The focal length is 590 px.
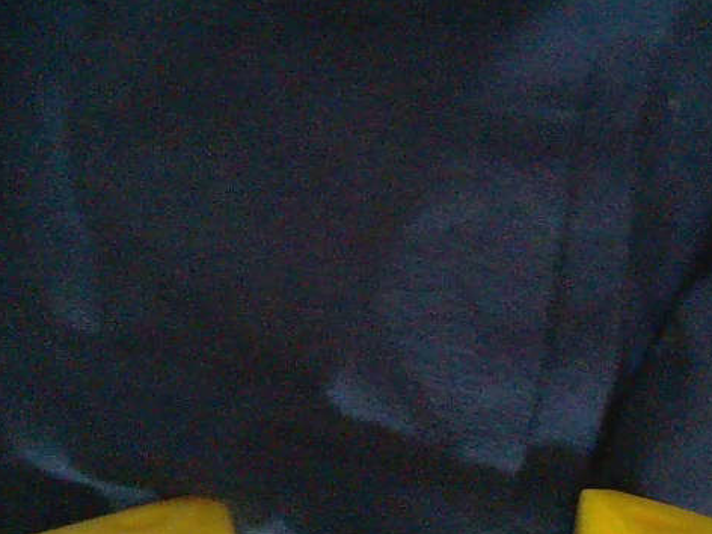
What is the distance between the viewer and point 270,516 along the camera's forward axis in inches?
3.64

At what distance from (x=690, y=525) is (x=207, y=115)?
7.9cm

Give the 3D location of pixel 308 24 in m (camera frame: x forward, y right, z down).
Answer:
(0.069, -0.005, -0.028)

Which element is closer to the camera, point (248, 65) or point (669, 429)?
point (248, 65)

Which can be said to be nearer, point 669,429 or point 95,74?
point 95,74

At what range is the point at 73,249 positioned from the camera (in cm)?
7.7

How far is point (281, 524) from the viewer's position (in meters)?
0.093

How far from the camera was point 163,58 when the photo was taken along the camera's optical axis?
0.070 m

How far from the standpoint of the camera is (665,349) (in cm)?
9.2

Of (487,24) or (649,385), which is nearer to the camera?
(487,24)

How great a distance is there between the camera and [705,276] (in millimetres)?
90

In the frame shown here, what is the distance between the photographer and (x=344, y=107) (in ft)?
0.237

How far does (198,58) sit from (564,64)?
0.044m

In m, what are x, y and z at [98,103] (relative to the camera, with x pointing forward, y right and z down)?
(0.072, -0.030, -0.019)

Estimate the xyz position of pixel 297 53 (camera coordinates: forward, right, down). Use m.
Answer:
(0.070, -0.007, -0.025)

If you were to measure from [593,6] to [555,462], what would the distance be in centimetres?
6.8

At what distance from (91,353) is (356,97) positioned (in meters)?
0.049

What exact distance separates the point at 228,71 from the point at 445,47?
26 mm

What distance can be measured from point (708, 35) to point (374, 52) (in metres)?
0.043

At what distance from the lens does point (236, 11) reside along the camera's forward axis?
6.8cm

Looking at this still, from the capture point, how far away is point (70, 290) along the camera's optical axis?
0.258 feet
